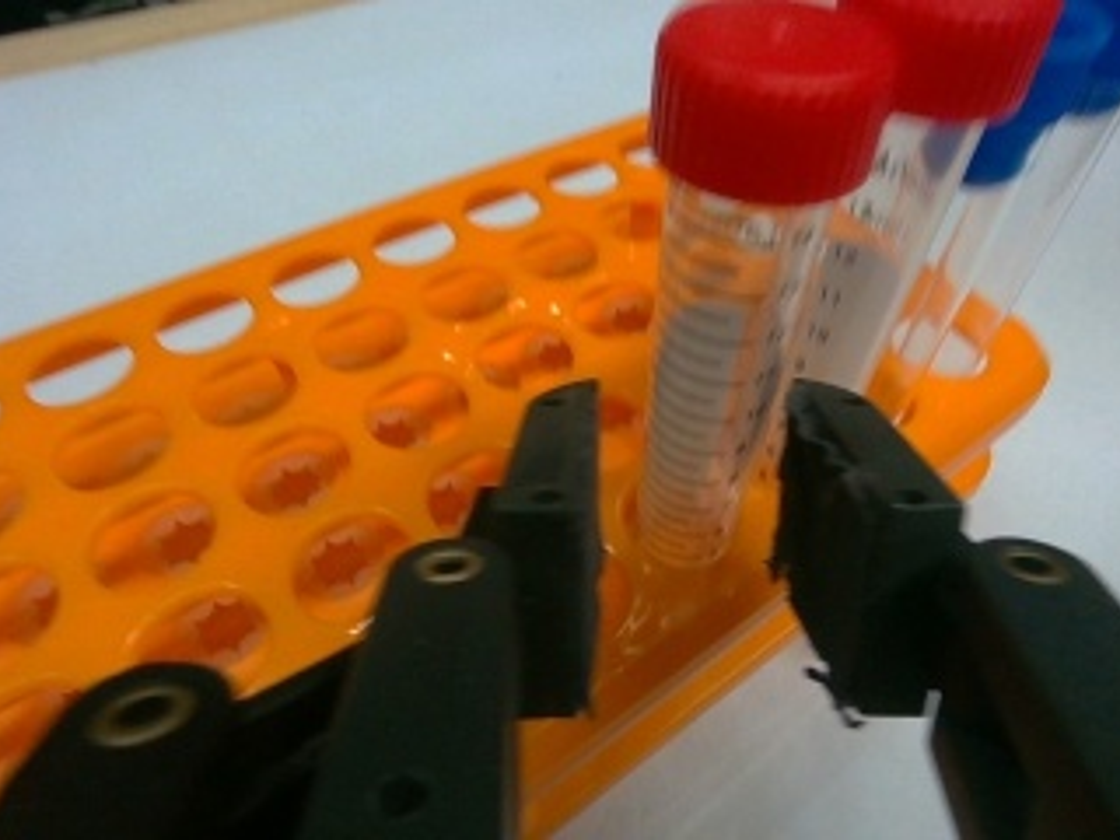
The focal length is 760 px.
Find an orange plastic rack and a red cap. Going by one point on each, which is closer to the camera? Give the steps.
Orange plastic rack: pixel (173, 467), depth ≈ 12.5 cm
Red cap: pixel (775, 71), depth ≈ 5.9 cm
Compare the depths: 5.9 < 12.5
Closer to the camera: red cap
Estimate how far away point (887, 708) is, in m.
0.079
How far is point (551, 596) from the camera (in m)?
0.076
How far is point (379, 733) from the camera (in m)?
0.052
